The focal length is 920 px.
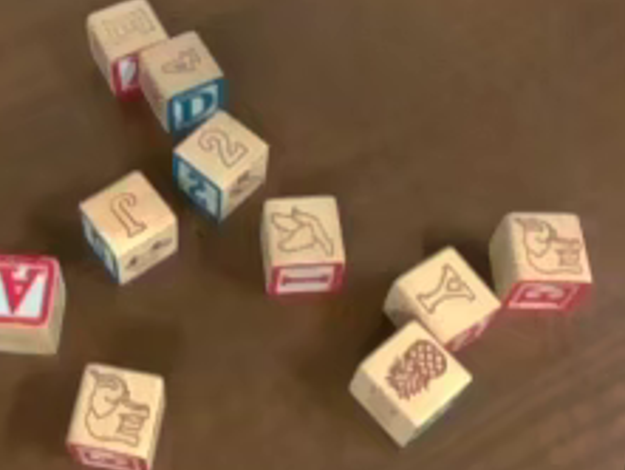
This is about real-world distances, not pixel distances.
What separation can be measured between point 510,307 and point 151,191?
0.16 meters

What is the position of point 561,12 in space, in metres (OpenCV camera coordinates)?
(0.128, -0.117, 0.495)

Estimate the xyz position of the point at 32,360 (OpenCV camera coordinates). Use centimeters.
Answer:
(-11.7, 5.2, 37.4)

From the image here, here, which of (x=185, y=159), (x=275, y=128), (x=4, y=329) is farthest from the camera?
(x=275, y=128)

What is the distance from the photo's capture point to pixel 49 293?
0.36 metres

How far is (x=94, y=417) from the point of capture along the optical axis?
33.5cm

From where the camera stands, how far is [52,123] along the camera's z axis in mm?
431

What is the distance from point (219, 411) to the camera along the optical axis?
1.223ft

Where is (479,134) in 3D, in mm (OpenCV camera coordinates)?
(78, -49, 452)

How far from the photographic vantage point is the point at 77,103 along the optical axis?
43.8cm

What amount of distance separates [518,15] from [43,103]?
0.820ft

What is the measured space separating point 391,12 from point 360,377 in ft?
0.70

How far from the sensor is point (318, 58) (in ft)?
1.53

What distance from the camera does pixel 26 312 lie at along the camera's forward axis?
13.80 inches

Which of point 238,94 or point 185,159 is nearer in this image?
point 185,159

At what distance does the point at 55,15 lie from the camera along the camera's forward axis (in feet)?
1.52

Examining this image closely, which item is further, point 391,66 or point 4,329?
point 391,66

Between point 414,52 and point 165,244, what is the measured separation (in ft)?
0.56

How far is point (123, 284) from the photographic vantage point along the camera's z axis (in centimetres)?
39.4

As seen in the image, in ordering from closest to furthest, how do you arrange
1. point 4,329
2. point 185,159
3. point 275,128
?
point 4,329, point 185,159, point 275,128

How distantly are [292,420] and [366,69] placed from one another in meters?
0.18

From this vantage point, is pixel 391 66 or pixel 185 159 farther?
pixel 391 66

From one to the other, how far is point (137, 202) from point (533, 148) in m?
0.19
